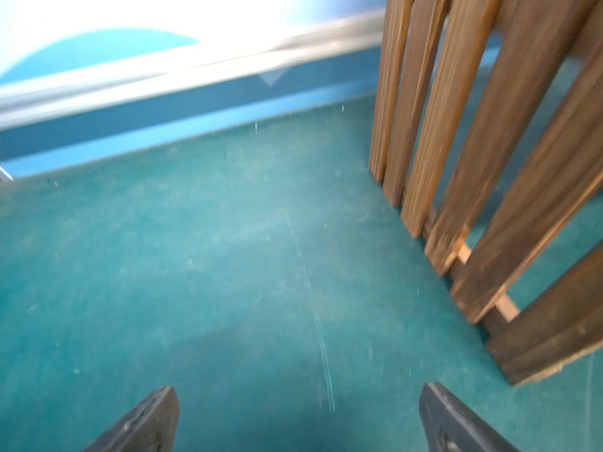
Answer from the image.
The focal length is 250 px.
Judging by eye, the point at 311,125 is 32.1 centimetres from the camera.
In this image, the depth of the point at 61,29 is roughly 28.7 centimetres.
The camera is separated from the point at 182,418 by 13.7 centimetres.
The distance from the camera to the point at 88,382 comes out to 15.5 centimetres.
Relative to the camera, the point at 415,94 sits at a depth of 16.0 centimetres.
The range from the camera to the point at 28,361 is 16.7 centimetres.
Measured in 3D, the distance from the point at 61,29 to the point at 88,382 is 34.9 centimetres.
The estimated depth of the point at 177,361 from the camera is 15.8 centimetres.
